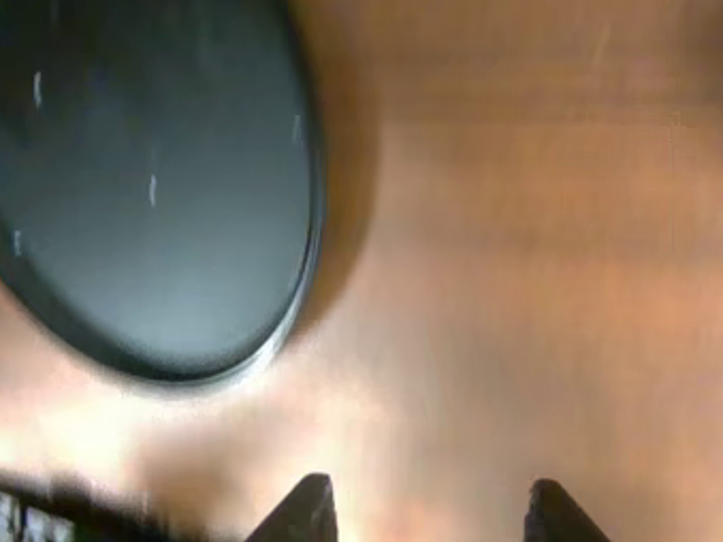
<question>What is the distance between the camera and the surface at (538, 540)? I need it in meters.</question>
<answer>0.082 meters</answer>
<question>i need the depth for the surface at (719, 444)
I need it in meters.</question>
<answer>0.322 meters</answer>
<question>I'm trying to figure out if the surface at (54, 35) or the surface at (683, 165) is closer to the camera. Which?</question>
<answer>the surface at (683, 165)</answer>
